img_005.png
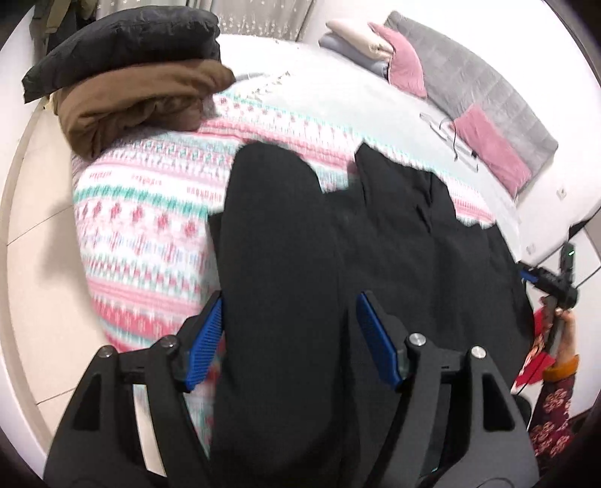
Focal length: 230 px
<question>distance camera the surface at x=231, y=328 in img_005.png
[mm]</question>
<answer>roughly 106 mm</answer>
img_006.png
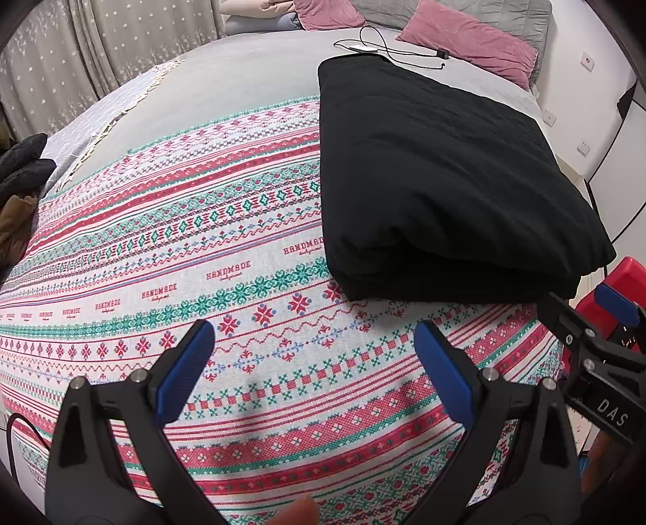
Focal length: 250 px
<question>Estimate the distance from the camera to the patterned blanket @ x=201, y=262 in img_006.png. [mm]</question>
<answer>roughly 203 mm</answer>
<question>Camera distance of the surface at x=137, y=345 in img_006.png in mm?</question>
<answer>roughly 164 mm</answer>
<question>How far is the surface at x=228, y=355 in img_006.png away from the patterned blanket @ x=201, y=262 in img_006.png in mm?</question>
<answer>roughly 84 mm</answer>
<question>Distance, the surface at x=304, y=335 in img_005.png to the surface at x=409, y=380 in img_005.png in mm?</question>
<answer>roughly 62 mm</answer>
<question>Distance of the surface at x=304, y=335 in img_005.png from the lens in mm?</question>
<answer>roughly 110 mm</answer>
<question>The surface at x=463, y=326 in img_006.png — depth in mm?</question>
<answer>roughly 184 mm</answer>
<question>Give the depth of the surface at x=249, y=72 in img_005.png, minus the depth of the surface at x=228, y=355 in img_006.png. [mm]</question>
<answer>340 mm</answer>
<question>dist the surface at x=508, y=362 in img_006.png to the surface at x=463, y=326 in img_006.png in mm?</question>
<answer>roughly 67 mm</answer>
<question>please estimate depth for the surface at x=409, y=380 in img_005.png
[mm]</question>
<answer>roughly 57 mm</answer>
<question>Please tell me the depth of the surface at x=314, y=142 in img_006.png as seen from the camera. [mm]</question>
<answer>roughly 282 mm</answer>
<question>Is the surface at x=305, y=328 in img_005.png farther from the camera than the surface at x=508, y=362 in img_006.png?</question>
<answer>no</answer>
